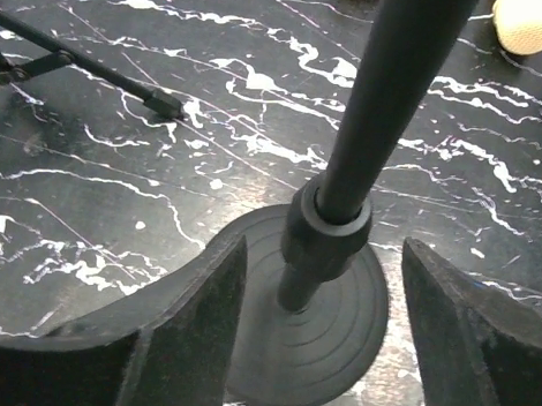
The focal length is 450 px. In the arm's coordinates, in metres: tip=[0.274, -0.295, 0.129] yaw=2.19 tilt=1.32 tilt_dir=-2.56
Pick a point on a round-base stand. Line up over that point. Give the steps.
Round-base stand: pixel (298, 360)
Where the gripper would land: (323, 246)
Offset right in the image ≈ 0.003 m
Offset up in the image ≈ -0.025 m
Image right, in the arm's axes = (cos(yaw), sin(yaw)) = (cos(2.19), sin(2.19)) = (-0.580, 0.814)
Image up, in the arm's axes = (-sin(yaw), cos(yaw)) = (-0.814, -0.580)
Move = offset right × image right + offset up × image up = 0.003 × (-0.580, 0.814) + (-0.025) × (-0.814, -0.580) = (0.019, 0.017) m
Goal = tip + move = (0.274, -0.295) + (0.019, 0.017) = (0.293, -0.278) m
Length of the move = √(0.019² + 0.017²) = 0.025 m
Already lined up (within 0.02 m)? 0.025 ≥ 0.02, so no
